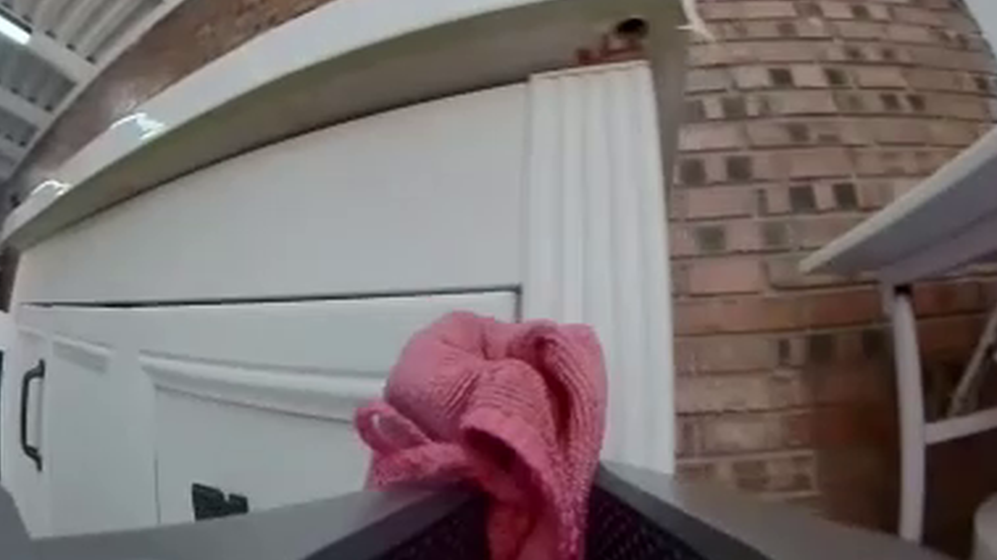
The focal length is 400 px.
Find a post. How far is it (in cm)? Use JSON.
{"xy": [598, 266], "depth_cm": 13.6}
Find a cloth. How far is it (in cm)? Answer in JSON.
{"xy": [498, 435], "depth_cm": 8.6}
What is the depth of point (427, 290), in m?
0.152
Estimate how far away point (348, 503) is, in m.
0.071
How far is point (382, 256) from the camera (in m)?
0.162
